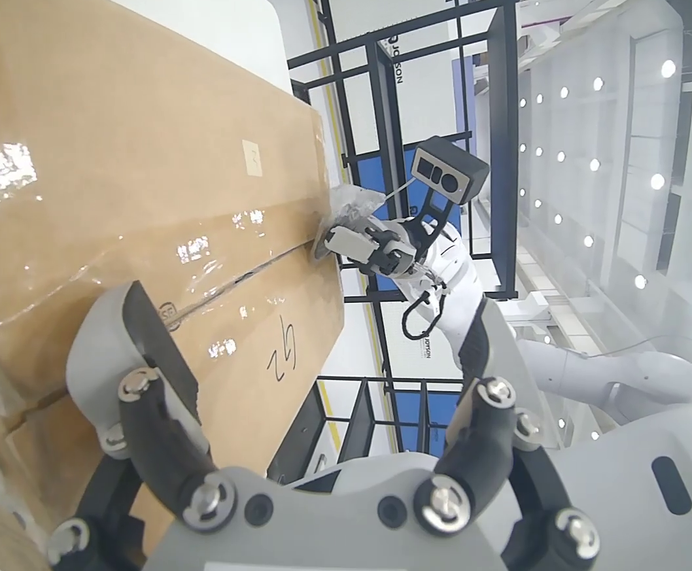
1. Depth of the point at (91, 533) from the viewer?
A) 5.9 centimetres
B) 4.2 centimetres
A
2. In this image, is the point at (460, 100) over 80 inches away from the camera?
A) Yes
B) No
A
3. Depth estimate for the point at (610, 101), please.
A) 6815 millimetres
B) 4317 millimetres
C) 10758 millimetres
B
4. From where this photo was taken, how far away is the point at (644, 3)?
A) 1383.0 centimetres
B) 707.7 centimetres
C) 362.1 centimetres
C
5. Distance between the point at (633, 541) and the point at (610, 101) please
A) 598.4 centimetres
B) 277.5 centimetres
A
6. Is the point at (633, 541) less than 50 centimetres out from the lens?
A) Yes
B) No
A
